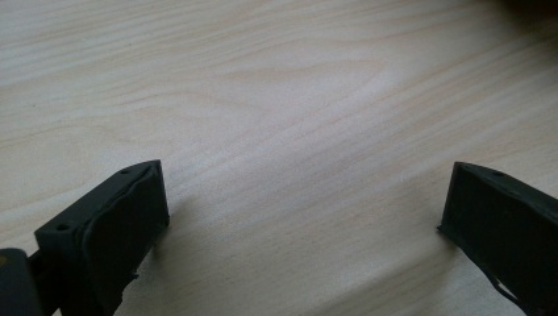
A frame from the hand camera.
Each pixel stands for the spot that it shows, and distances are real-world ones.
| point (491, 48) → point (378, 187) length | 9.2 cm |
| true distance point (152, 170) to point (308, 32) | 9.8 cm |
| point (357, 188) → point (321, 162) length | 1.6 cm |
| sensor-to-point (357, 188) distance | 10.2 cm |
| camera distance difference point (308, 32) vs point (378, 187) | 3.4 cm |
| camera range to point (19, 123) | 11.6 cm |
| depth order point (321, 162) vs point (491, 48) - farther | Point (491, 48) |
